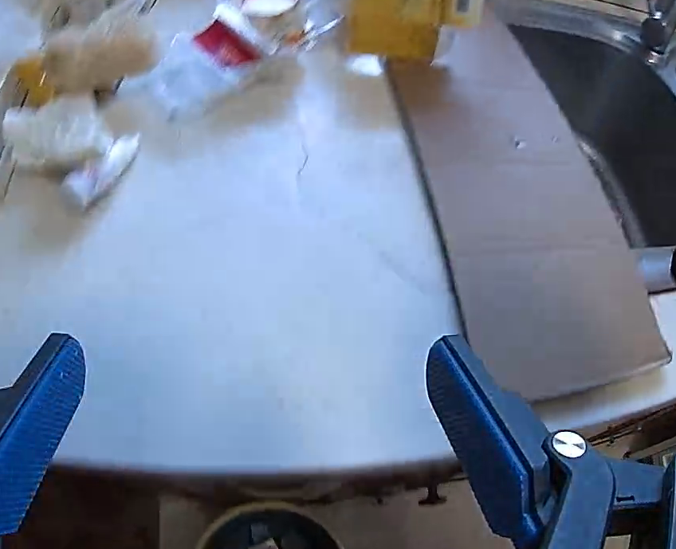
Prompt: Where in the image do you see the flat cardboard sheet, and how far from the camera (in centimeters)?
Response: (515, 196), 35.2 centimetres

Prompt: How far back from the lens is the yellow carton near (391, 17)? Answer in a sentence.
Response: The camera is separated from the yellow carton near (391, 17) by 38.3 centimetres.

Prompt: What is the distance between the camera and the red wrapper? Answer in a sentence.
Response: From where the picture was taken, the red wrapper is about 37.1 centimetres away.

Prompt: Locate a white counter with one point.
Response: (219, 276)

